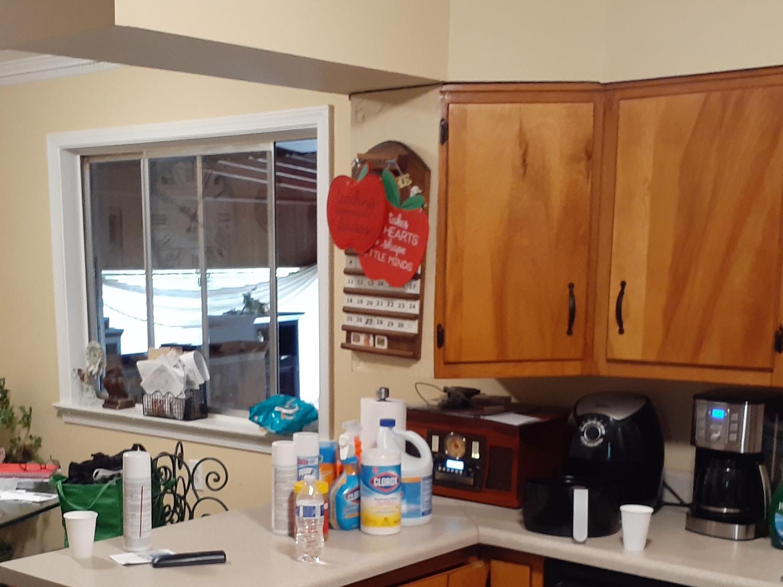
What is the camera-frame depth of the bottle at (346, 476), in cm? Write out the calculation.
Opposite edges: (346, 423), (345, 530)
Real size parallel to the image plane ≈ 28.6 cm
Apparent size = √((346 - 345)² + (530 - 423)²) = 107 px
Focal length ≈ 1130 px
Depth = focal length × real size / apparent size = 1130 × 28.6 / 107 = 302.0 cm
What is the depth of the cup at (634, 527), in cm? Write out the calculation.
Opposite edges: (636, 504), (636, 552)
Real size parallel to the image plane ≈ 11.8 cm
Apparent size = 552 - 504 = 48 px
Depth = focal length × real size / apparent size = 1130 × 11.8 / 48 = 277.8 cm
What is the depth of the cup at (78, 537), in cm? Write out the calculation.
Opposite edges: (80, 510), (80, 558)
Real size parallel to the image plane ≈ 11.7 cm
Apparent size = 558 - 510 = 48 px
Depth = focal length × real size / apparent size = 1130 × 11.7 / 48 = 275.4 cm
